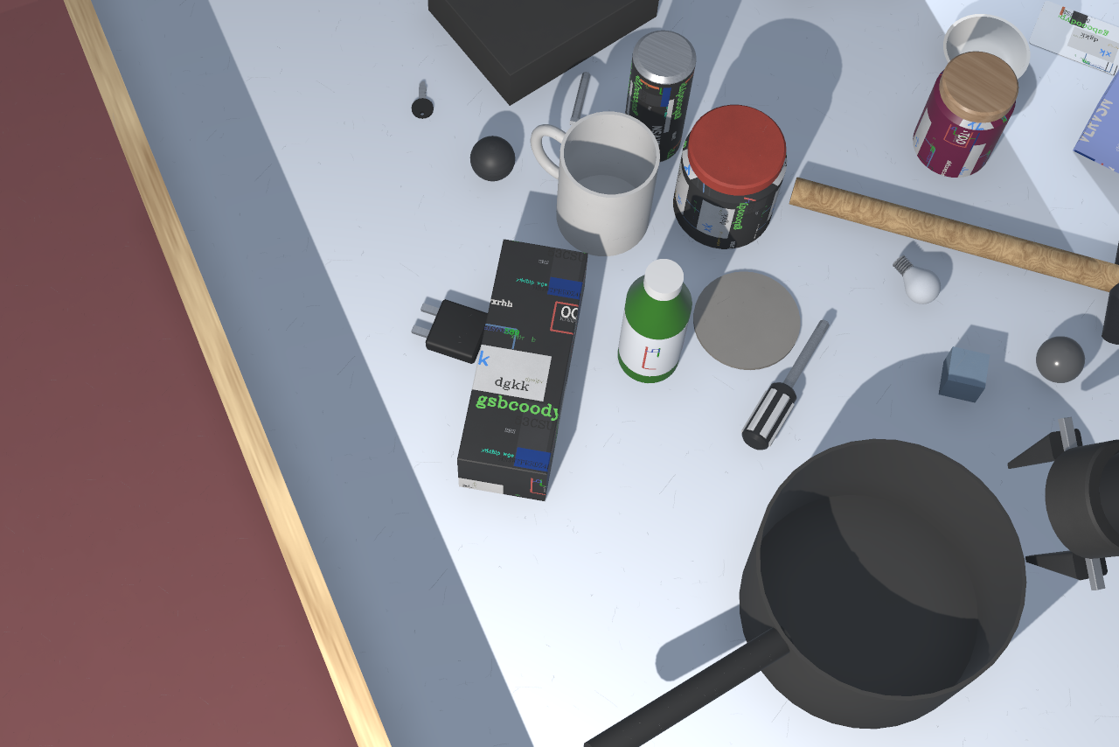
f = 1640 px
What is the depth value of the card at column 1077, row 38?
From where the picture was taken, the card at column 1077, row 38 is about 1.54 m away.
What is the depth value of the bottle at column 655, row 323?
From where the picture was taken, the bottle at column 655, row 323 is about 1.28 m away.
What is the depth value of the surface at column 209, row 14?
From where the picture was taken, the surface at column 209, row 14 is about 1.52 m away.
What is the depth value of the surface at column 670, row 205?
From where the picture was taken, the surface at column 670, row 205 is about 1.45 m away.
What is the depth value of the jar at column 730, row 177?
From where the picture was taken, the jar at column 730, row 177 is about 1.34 m away.
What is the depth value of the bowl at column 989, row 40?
From where the picture was taken, the bowl at column 989, row 40 is about 1.53 m away.
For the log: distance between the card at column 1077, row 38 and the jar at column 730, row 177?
The straight-line distance between the card at column 1077, row 38 and the jar at column 730, row 177 is 0.43 m.
